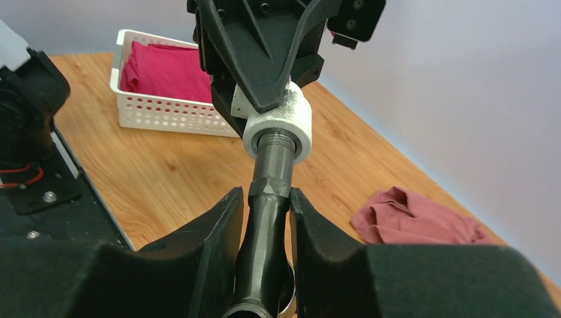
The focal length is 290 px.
> What's the distance to the white fitting at column 292, row 126 from the camera position (cm)? Just the number.
14.4
> How far off is the dark tap at column 271, row 165 from whoever took this picture (cm)? Just the number.
13.4
> Which is the more faraway one, the point at column 254, row 187 or the white basket at column 165, row 114?
white basket at column 165, row 114
> Work out how far the point at column 416, row 24 is from the camera's viewpoint. (Unit: cm) Just the number.
70.9
> Estimate how far from the lens the point at column 133, row 240 is. (Unit: cm) Just the number.
37.8
> The point at column 432, row 79 farther than the point at column 204, row 258 by (cm)? Just the number.
65.4
